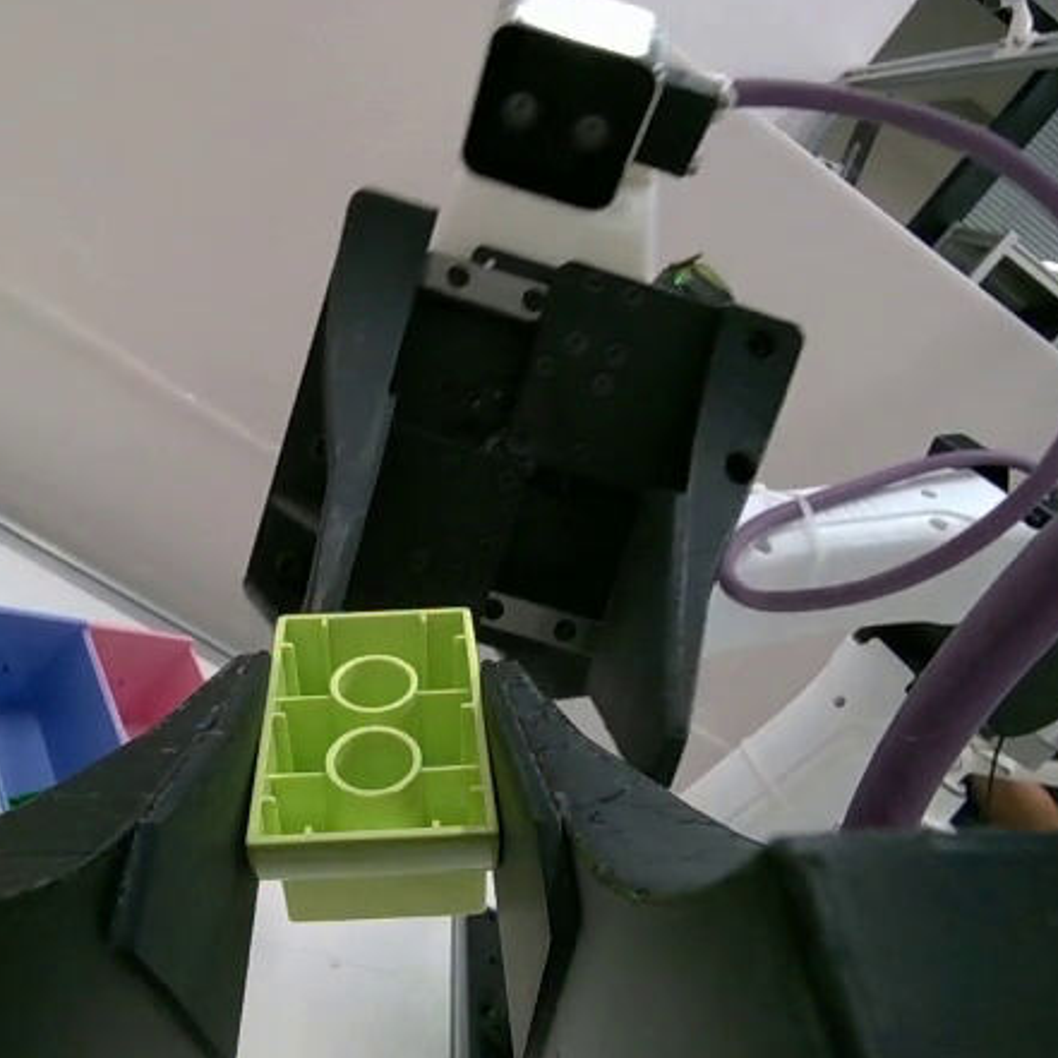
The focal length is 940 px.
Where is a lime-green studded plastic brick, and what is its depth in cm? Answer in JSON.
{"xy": [373, 819], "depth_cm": 12.0}
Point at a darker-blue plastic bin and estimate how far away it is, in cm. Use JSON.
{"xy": [49, 716], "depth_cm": 56.7}
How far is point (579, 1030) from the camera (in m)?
0.065
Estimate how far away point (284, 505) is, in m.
0.229
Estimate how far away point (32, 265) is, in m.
0.710
